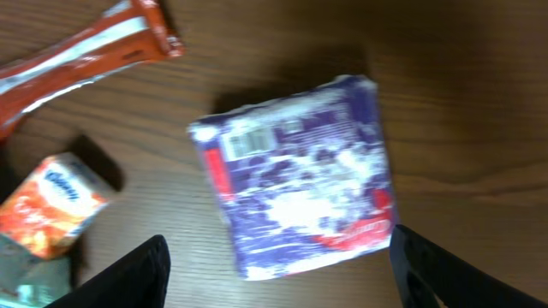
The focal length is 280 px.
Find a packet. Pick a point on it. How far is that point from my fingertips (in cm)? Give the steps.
Where the fingertips would meet: at (270, 254), depth: about 9.5 cm
Packet: at (292, 152), depth: about 18.5 cm
Forward = object depth - fingertip depth = 18.5 - 9.5 = 9.0 cm
Right of the fingertips: about 1.4 cm
Down from the fingertips: about -3.5 cm
Distance = sqrt(forward^2 + right^2 + down^2) = sqrt(9.0^2 + 1.4^2 + (-3.5)^2) = 9.8 cm
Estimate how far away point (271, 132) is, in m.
0.184
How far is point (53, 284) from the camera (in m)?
0.224
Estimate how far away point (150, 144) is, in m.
0.236
